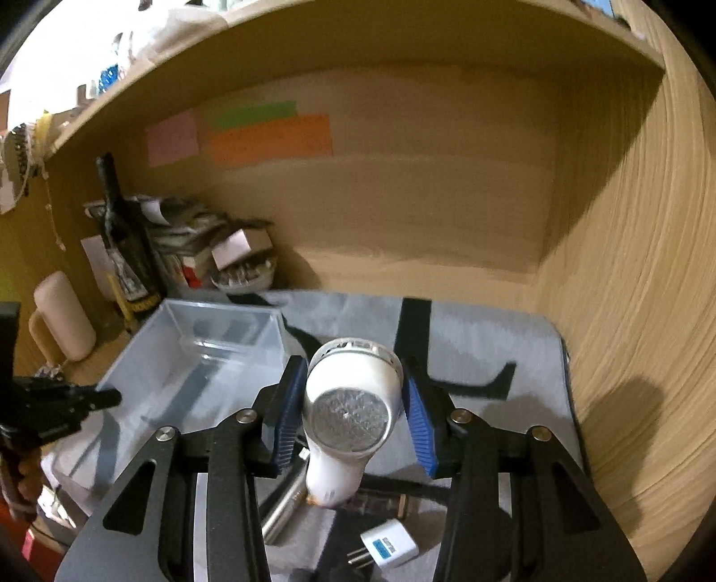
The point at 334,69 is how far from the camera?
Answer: I'd say 273 millimetres.
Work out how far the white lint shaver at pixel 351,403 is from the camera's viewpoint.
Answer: I'd say 100 millimetres.
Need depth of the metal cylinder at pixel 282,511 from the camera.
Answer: Somewhere near 164 millimetres.
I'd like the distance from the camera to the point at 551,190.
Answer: Looks like 291 millimetres.
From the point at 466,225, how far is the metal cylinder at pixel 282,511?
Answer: I get 399 millimetres.
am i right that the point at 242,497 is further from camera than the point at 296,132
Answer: No.
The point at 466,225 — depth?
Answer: 361 millimetres, roughly.
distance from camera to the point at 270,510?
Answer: I'd say 165 millimetres.
